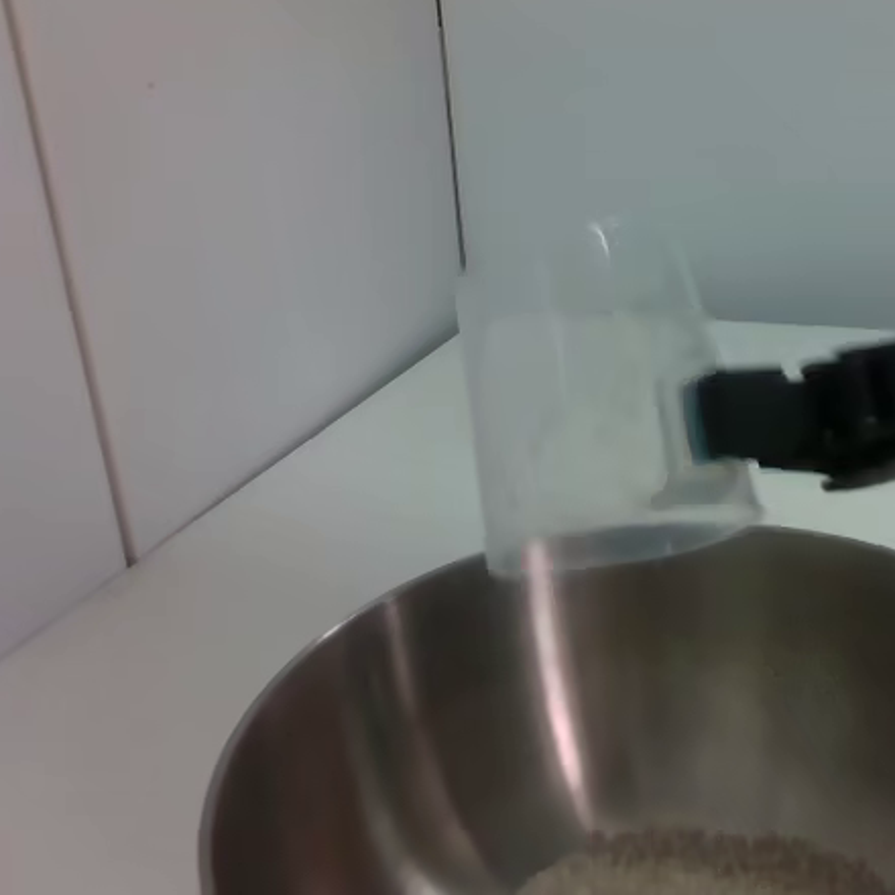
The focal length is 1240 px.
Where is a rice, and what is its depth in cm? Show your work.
Pixel: (655, 863)
Opposite edges: (556, 862), (863, 862)
Apparent size = 863 − 556 = 307 px
True size ≈ 9.1 cm
Depth = focal length × true size / apparent size = 1240 × 9.1 / 307 = 36.8 cm
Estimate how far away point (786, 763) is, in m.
0.385
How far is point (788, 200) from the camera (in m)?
0.856
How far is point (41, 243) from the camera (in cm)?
51.5
